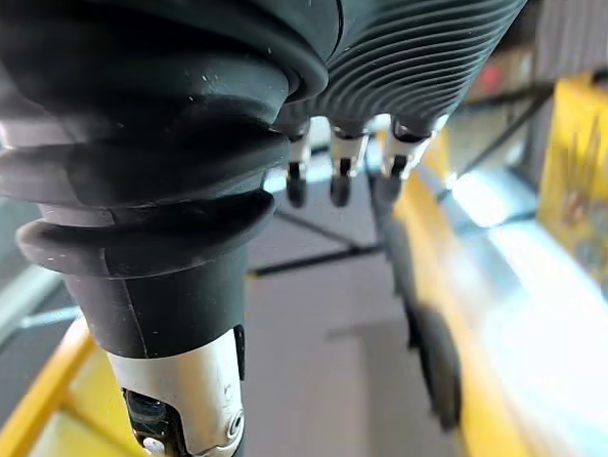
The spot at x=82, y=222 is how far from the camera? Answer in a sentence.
The spot at x=82, y=222 has a depth from the camera of 5.9 cm.
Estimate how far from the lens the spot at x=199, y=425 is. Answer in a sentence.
The image puts the spot at x=199, y=425 at a depth of 9.0 cm.
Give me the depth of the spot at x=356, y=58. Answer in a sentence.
Looking through the camera, the spot at x=356, y=58 is about 8.1 cm away.
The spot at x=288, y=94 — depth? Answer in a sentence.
In this image, the depth of the spot at x=288, y=94 is roughly 6.9 cm.
